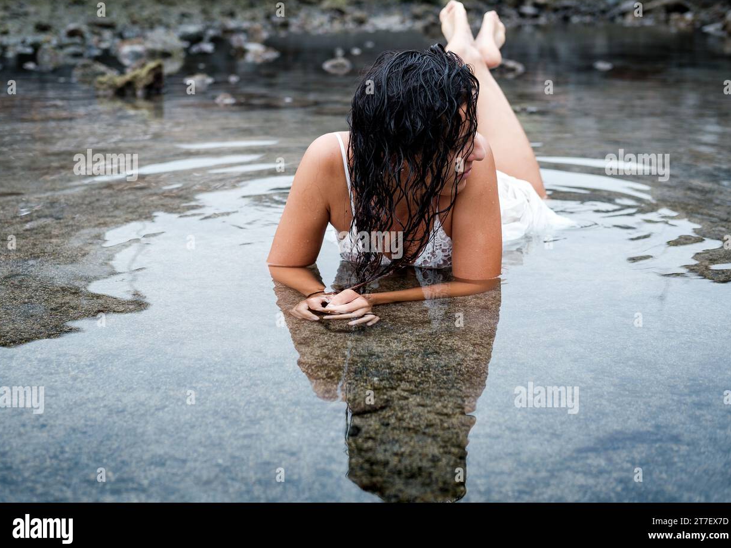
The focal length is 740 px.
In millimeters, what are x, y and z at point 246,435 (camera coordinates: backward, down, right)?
(-1950, 427, -314)

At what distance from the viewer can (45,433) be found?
1949 mm

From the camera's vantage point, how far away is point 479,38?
4610mm

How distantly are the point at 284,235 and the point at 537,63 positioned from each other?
10.0 m

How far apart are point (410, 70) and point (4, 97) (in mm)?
6768

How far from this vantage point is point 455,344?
2.51 metres

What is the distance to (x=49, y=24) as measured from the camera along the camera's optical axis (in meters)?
14.6

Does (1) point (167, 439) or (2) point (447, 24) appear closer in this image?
(1) point (167, 439)

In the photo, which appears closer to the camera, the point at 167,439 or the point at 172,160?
the point at 167,439

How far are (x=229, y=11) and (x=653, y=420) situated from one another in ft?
71.1

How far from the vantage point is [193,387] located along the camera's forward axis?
218 cm

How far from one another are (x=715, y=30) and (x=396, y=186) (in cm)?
1849

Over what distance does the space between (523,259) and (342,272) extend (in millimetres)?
870

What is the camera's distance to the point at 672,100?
7934 millimetres

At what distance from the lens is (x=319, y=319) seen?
2.68 meters

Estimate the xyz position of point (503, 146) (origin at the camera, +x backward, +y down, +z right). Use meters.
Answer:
(-3.97, -0.69, 0.75)

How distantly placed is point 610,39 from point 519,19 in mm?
7348

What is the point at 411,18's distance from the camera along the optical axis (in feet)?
73.7

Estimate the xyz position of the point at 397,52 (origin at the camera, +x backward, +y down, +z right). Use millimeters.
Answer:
(-2447, -738, 108)

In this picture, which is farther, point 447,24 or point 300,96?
point 300,96

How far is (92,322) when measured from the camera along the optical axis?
104 inches

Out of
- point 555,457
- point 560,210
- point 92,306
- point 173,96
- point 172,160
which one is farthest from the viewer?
point 173,96

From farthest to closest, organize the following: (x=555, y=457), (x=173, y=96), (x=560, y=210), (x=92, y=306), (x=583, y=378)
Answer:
1. (x=173, y=96)
2. (x=560, y=210)
3. (x=92, y=306)
4. (x=583, y=378)
5. (x=555, y=457)
